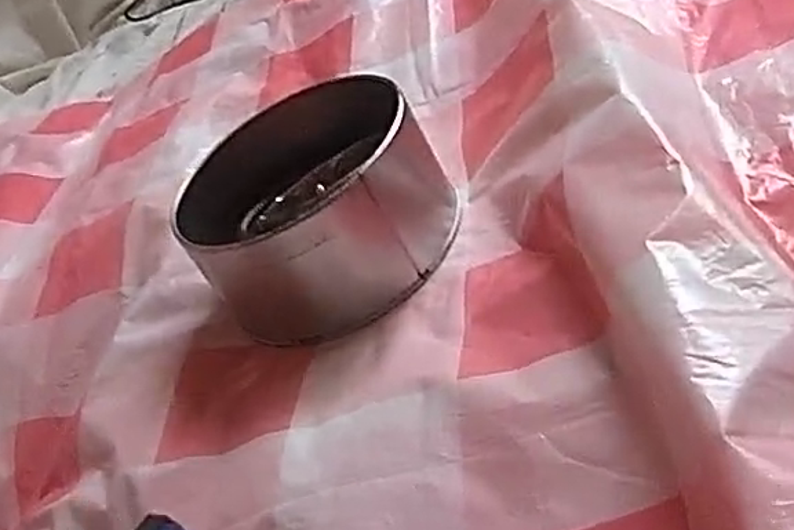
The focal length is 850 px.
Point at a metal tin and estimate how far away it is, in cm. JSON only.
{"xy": [319, 216], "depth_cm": 26.3}
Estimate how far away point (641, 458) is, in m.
0.200
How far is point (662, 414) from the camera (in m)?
0.195
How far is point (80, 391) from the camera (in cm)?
32.1
